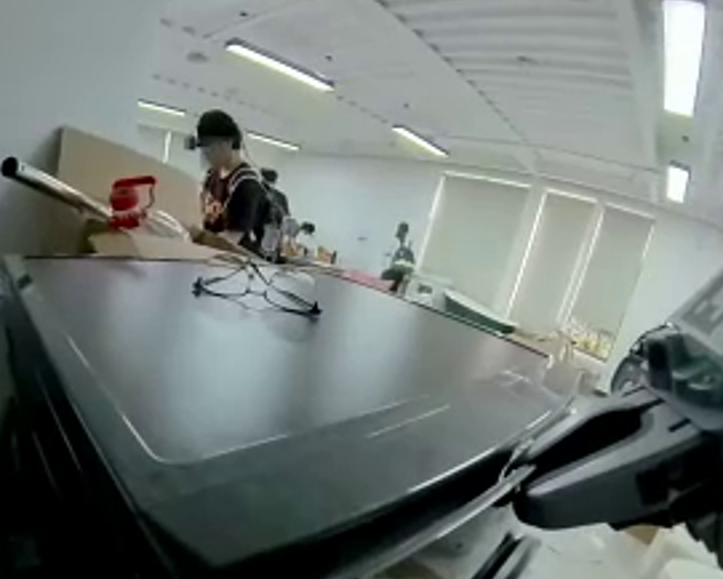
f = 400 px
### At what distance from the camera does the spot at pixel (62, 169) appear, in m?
approximately 1.06 m

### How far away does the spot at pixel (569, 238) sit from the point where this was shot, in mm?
approximately 5810 mm

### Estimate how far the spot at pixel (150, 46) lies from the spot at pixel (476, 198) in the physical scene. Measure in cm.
approximately 550 cm

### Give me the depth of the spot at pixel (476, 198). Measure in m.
approximately 6.21 m

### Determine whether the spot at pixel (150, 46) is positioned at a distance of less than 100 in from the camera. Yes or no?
yes

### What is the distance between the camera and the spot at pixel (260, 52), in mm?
approximately 3370 mm

